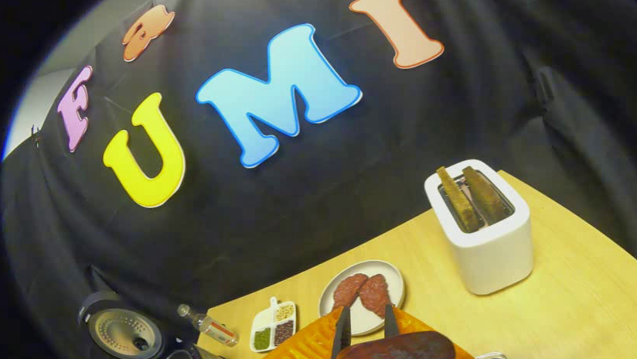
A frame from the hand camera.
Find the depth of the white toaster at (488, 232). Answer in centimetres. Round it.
Its depth is about 25 centimetres.
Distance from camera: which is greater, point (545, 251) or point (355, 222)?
Point (355, 222) is further.
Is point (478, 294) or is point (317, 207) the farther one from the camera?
I think point (317, 207).
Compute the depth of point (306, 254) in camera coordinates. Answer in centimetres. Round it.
Depth: 68 centimetres.
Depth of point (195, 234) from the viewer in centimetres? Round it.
It's about 66 centimetres away.
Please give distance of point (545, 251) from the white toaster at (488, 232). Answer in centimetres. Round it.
Estimated: 19 centimetres.
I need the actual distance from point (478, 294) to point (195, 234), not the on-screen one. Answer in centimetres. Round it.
Best guess: 73 centimetres.
